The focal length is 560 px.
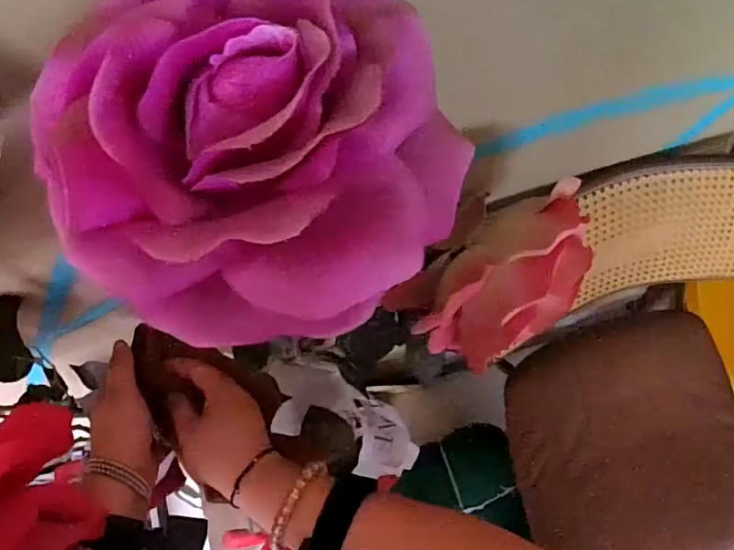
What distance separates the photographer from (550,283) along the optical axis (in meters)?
0.41

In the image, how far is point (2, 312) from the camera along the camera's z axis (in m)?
0.49

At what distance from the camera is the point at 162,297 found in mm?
231

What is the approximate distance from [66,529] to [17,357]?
328mm

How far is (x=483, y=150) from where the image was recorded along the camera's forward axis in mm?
544

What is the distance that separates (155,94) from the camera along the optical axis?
210 millimetres

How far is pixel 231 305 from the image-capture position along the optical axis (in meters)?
0.24

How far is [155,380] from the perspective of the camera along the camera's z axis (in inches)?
16.16

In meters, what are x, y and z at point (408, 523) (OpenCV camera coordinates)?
(0.029, 0.139, 0.303)

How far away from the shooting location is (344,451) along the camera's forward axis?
526 mm

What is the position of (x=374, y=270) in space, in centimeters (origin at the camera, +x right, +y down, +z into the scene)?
(0.3, -0.2, 23.7)

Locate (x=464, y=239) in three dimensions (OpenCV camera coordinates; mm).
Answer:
(85, -33, 486)

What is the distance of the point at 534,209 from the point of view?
465 millimetres
